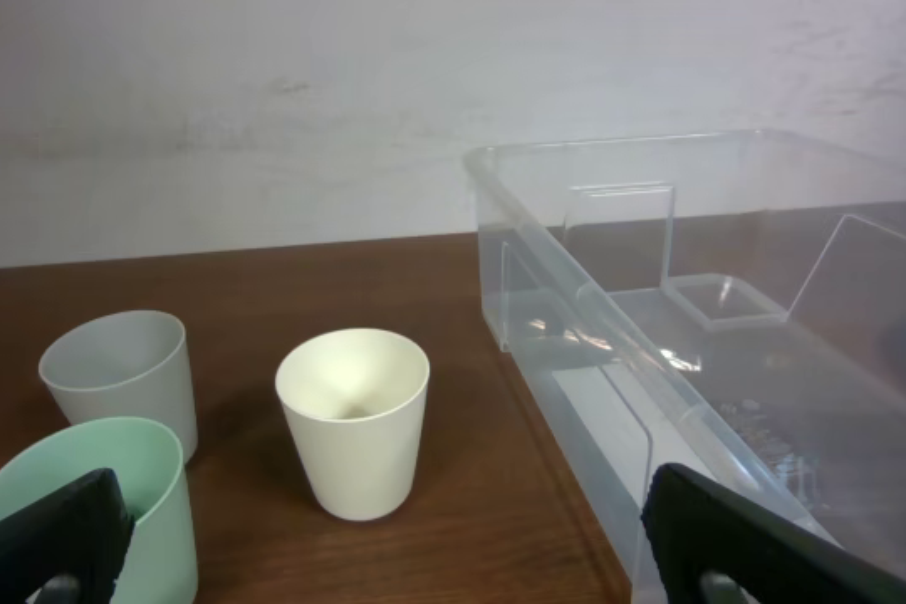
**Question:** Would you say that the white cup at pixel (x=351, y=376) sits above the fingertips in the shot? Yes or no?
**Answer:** yes

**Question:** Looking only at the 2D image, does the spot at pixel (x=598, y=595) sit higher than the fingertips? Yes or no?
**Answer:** no

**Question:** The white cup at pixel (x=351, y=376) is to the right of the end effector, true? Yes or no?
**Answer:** no

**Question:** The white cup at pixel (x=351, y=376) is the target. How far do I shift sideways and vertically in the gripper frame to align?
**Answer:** 2.4 cm to the left, 10.4 cm down

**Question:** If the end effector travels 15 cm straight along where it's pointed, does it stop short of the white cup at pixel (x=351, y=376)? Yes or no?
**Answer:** yes

